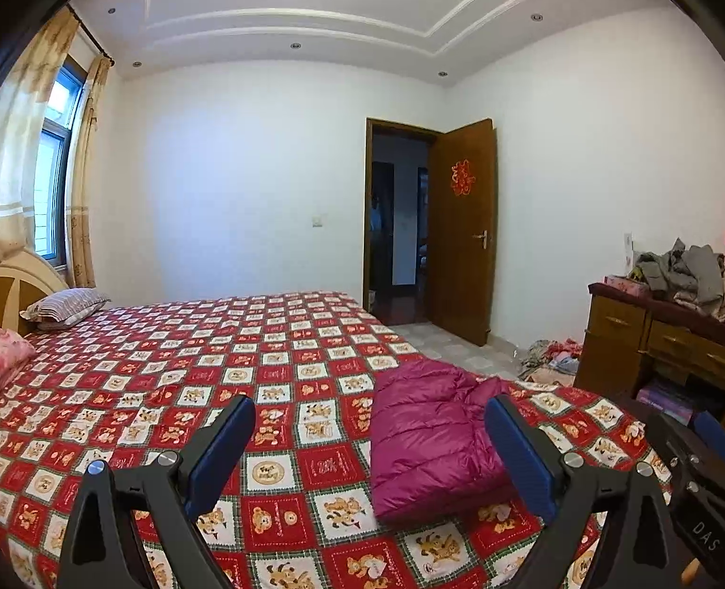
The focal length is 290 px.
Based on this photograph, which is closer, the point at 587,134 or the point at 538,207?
the point at 587,134

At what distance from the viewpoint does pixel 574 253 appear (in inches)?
59.77

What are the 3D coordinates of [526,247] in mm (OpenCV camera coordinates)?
(1243, -376, 1957)

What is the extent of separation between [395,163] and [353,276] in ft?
8.454

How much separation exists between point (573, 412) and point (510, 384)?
0.230 m

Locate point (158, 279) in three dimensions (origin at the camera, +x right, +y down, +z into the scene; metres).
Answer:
(-1.759, -0.160, 2.060)

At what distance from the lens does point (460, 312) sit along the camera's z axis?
2.670 m

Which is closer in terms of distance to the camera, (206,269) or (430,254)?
(206,269)

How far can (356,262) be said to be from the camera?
269.7cm

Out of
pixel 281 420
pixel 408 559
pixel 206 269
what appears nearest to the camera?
pixel 408 559

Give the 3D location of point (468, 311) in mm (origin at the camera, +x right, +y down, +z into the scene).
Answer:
(982, 150, 2567)

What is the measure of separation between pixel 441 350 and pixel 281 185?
1.972 meters

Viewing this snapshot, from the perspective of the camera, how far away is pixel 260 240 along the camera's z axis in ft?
7.732

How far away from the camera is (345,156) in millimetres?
2467

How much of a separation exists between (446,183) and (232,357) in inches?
102.02

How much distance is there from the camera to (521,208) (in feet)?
6.392

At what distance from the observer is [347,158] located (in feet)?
8.126

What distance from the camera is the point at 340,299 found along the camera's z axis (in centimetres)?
150.9

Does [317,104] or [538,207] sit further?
[317,104]

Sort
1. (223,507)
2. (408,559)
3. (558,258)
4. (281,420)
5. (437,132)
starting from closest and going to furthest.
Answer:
(408,559) → (223,507) → (281,420) → (558,258) → (437,132)

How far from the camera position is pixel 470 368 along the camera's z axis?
1972 millimetres

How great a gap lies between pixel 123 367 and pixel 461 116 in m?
3.238

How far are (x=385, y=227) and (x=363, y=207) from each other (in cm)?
192.2
